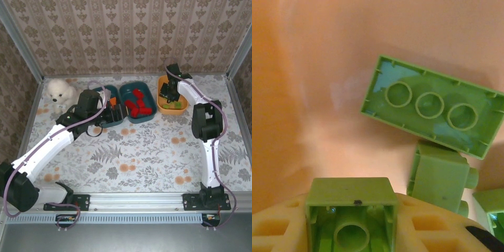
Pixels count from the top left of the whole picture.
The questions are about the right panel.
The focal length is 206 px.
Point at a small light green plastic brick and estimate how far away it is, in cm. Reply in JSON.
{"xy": [351, 210], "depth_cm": 7.6}
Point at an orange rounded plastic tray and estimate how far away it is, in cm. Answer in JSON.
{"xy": [283, 78], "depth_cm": 12.3}
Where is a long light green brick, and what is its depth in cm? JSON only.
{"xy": [436, 105], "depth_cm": 9.9}
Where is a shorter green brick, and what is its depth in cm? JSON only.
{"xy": [441, 178], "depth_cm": 8.4}
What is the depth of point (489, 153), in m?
0.11
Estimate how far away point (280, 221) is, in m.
0.07
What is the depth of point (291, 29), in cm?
12.1
